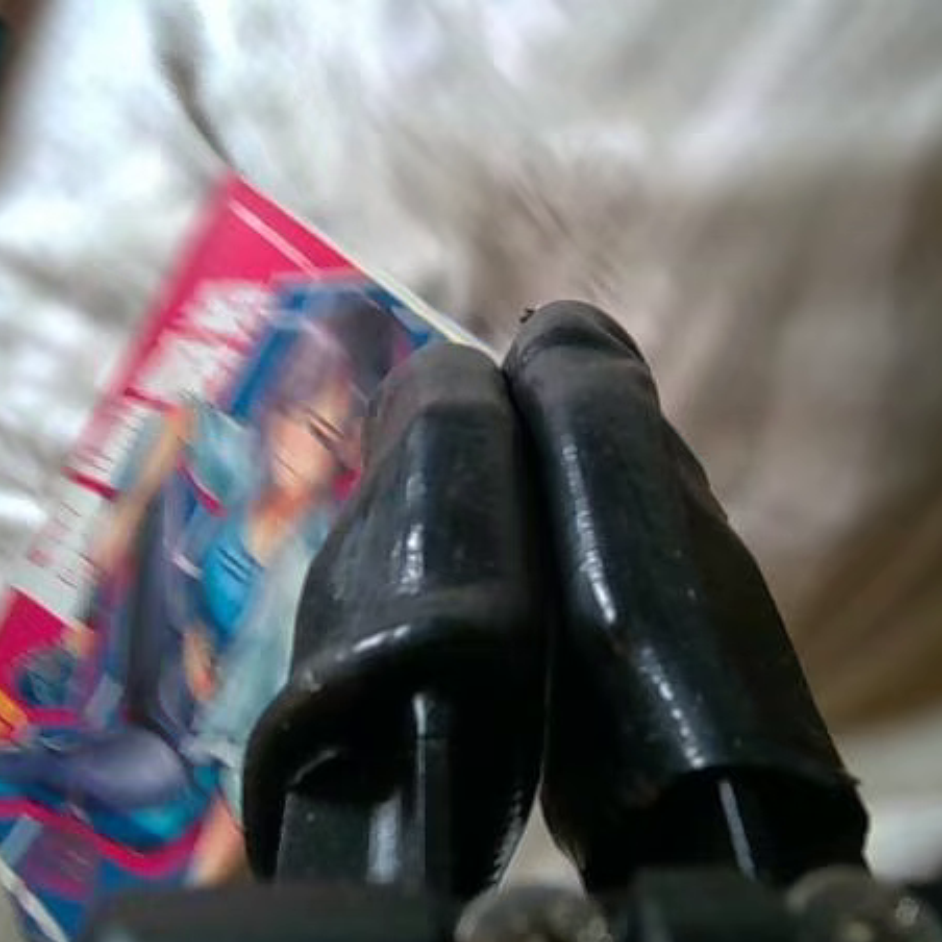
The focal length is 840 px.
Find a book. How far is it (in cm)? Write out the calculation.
Location: (138, 626)
Edges: (21, 922), (354, 261)
Apparent size = sqrt((354 - 21)^2 + (922 - 261)^2) = 740 px
Actual size: about 19.7 cm
Distance from the camera = focal length * actual size / apparent size = 840 * 19.7 / 740 = 22.4 cm
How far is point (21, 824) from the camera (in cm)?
23.1
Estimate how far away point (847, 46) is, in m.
0.162
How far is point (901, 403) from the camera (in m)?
0.154
